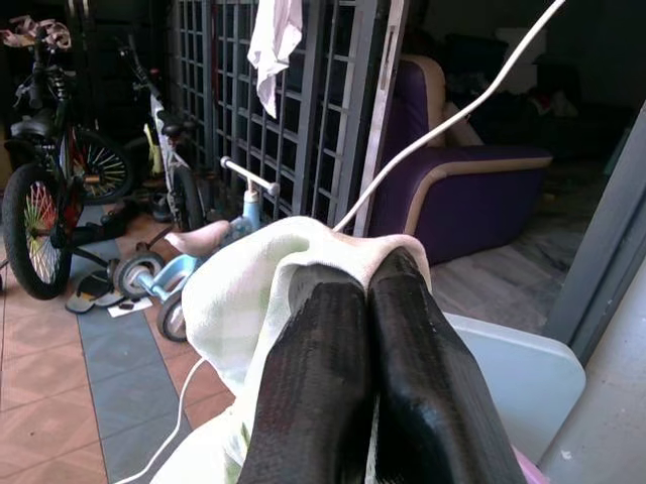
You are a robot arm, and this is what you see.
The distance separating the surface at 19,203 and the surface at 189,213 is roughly 0.50m.
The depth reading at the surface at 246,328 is 0.11m.
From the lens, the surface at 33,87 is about 1.42m away.
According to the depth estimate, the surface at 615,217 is 0.62m from the camera.
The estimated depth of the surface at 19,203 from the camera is 1.15m.
